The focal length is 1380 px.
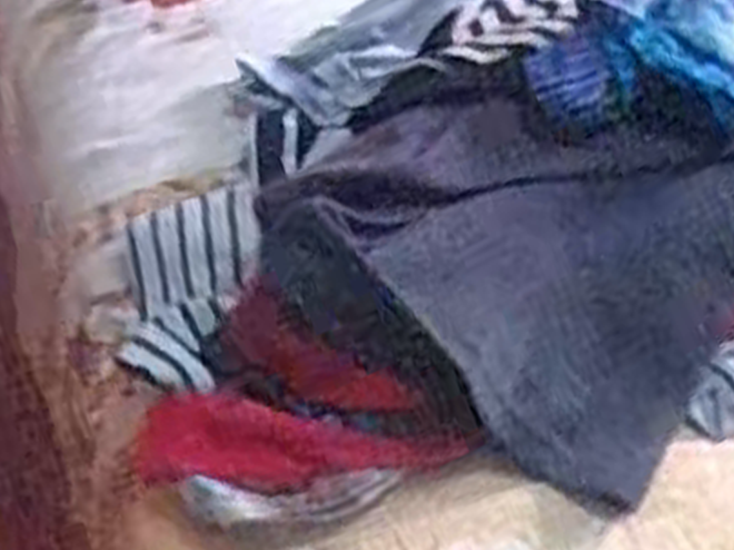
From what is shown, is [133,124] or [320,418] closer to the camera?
[320,418]

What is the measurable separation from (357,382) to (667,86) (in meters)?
0.201

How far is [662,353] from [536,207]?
88mm

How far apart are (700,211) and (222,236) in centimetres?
24.0

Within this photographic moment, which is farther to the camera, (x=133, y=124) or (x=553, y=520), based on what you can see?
(x=133, y=124)

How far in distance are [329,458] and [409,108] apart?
167 millimetres

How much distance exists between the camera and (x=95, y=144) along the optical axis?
76.8 cm

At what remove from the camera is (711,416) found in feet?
2.047

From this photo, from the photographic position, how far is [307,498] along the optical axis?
60.9 cm

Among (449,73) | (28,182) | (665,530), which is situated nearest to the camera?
(665,530)

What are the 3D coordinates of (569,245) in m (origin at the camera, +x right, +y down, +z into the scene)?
(0.093, -0.013, 0.627)

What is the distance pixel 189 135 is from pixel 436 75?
0.574 ft

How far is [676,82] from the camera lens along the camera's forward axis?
0.639 metres

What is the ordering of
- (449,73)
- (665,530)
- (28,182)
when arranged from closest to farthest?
1. (665,530)
2. (449,73)
3. (28,182)

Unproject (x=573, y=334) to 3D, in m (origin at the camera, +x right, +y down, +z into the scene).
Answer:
(0.093, 0.027, 0.618)

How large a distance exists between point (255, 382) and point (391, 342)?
0.063 m

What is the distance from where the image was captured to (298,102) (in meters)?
0.752

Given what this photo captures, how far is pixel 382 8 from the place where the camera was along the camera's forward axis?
0.792m

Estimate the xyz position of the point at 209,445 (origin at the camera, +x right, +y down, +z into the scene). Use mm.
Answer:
(-68, 75, 619)

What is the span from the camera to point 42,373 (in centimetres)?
76.7

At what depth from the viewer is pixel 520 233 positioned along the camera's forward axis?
24.41 inches

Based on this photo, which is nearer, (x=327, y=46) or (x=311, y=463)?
(x=311, y=463)

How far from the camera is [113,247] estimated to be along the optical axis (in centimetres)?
72.8
